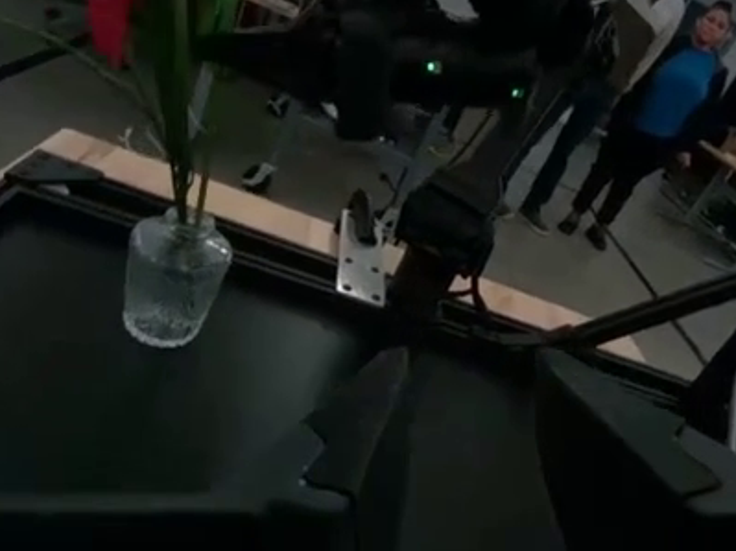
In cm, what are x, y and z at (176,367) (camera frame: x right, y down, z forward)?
(-13.8, 6.7, 44.6)

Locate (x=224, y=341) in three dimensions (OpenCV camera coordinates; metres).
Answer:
(-0.113, 0.053, 0.488)

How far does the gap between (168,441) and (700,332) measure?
11.735ft

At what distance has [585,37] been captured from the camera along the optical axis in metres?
0.391

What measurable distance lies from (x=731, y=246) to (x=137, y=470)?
5.530m

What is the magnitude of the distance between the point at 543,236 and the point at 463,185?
10.495ft

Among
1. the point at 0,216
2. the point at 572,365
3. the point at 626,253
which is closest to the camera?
the point at 572,365

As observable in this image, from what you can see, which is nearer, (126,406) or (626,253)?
(126,406)

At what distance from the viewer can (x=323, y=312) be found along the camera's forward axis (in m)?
0.571

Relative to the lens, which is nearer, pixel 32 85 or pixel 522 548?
pixel 522 548

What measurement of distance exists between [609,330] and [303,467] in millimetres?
596

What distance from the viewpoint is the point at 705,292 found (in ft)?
1.902

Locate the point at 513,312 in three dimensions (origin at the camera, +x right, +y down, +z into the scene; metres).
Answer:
(0.173, 0.044, 0.694)

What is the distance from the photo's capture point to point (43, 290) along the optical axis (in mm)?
463

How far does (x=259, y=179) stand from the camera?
2.709m

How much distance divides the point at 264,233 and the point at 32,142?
7.021ft

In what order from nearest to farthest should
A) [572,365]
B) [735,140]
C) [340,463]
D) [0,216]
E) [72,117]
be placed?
1. [340,463]
2. [572,365]
3. [0,216]
4. [72,117]
5. [735,140]

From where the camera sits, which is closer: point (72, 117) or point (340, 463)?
point (340, 463)

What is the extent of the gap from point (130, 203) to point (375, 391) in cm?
54.6

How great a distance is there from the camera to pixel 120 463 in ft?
1.197

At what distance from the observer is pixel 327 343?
533mm

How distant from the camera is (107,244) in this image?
538mm

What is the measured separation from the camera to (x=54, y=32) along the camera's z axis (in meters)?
3.340
